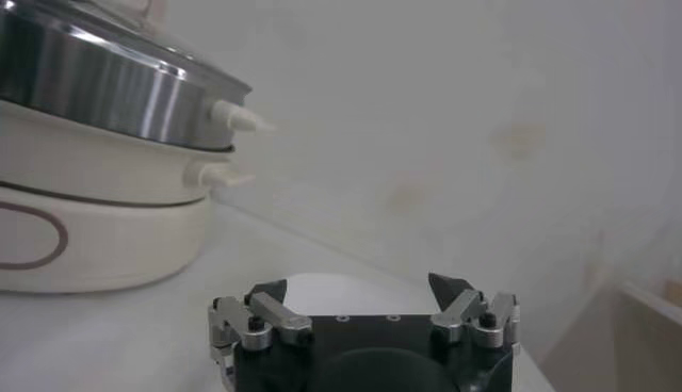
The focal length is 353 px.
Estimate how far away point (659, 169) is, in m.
0.611
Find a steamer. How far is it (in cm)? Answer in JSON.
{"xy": [96, 92], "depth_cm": 24.5}
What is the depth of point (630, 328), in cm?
65.6
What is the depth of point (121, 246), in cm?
30.2
